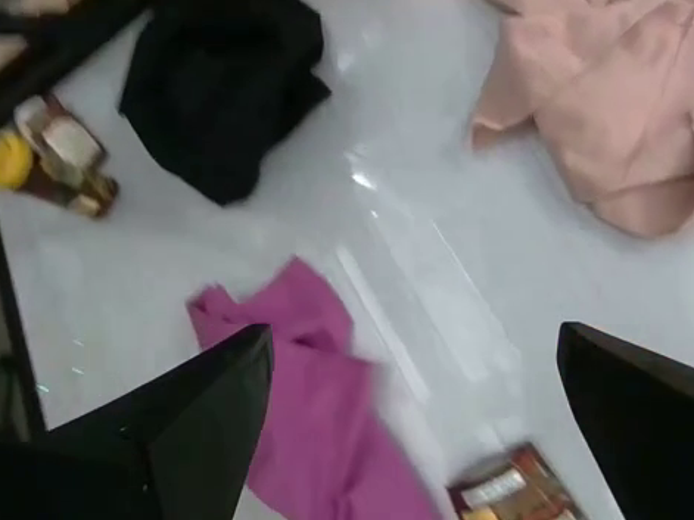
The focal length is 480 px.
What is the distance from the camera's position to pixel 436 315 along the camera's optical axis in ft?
1.205

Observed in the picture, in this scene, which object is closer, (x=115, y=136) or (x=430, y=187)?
(x=430, y=187)

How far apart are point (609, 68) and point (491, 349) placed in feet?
0.707

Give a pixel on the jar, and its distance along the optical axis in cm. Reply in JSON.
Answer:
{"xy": [8, 158], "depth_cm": 43.2}

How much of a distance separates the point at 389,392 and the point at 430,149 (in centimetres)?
20.1

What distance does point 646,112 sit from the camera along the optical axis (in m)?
0.321

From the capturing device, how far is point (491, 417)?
336mm

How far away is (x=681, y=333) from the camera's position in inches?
11.91

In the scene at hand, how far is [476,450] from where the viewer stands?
33.5cm

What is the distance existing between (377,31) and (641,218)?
11.26 inches

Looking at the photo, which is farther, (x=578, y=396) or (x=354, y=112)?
(x=354, y=112)

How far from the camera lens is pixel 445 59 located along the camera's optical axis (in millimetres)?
413

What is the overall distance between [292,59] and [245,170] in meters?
0.105

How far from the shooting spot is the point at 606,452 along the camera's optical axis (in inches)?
3.35

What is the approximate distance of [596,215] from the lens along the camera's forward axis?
1.110 feet

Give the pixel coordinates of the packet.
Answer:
[69, 149]

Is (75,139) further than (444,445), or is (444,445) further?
(75,139)

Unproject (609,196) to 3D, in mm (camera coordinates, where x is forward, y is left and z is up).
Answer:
(318, -181, 44)

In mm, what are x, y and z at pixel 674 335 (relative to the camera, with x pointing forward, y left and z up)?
(304, -218, -50)
